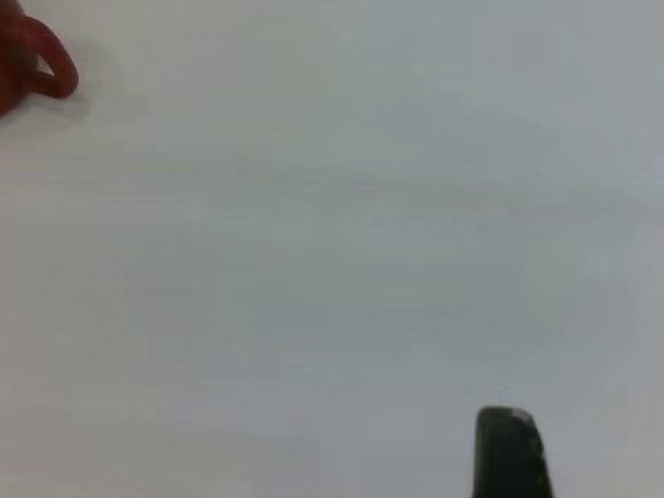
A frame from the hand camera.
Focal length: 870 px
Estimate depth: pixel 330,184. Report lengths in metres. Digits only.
0.537

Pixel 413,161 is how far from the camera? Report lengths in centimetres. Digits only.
54.4

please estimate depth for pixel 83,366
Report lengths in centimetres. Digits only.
48.6

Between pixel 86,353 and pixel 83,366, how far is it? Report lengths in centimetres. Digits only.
0.8

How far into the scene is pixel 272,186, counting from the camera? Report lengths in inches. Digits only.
21.2

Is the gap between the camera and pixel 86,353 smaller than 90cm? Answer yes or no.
Yes

